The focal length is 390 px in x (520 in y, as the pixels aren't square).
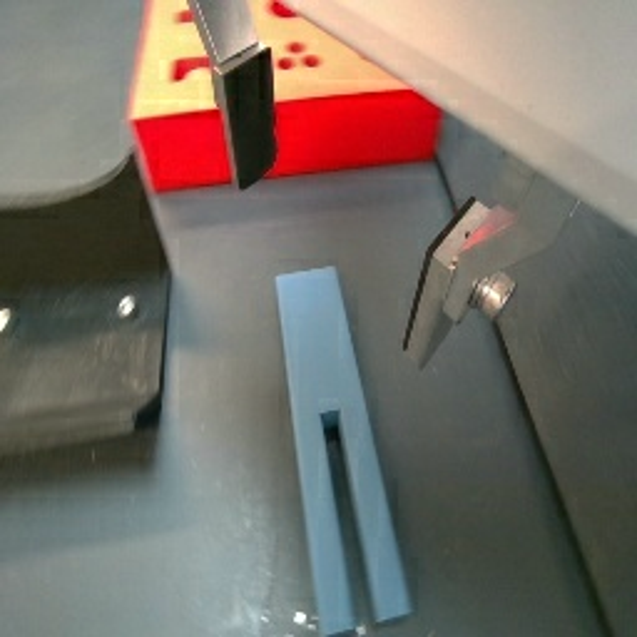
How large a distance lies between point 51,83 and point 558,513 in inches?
19.30

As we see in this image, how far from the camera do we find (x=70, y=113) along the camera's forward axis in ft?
1.166

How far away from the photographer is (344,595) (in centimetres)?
16.6

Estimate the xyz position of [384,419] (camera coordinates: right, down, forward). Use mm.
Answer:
(41, 43, 219)

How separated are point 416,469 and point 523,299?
0.101 meters

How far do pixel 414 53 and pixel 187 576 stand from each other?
0.615 feet

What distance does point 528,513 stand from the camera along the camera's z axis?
19.5 cm

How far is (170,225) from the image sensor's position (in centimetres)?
28.9

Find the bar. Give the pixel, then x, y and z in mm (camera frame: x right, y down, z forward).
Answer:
(322,349), at (6, 13, 222)

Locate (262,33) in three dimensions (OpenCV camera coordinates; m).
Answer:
(-0.040, -0.176, 0.318)

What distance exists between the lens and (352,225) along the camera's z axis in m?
0.288

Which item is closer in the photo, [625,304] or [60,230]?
[625,304]

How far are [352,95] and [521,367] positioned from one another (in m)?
0.178

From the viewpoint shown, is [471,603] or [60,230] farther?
[60,230]

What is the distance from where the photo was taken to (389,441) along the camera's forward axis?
0.213 m

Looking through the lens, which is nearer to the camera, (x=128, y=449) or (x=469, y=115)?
(x=469, y=115)

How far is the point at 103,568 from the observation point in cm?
18.4

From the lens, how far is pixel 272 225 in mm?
288
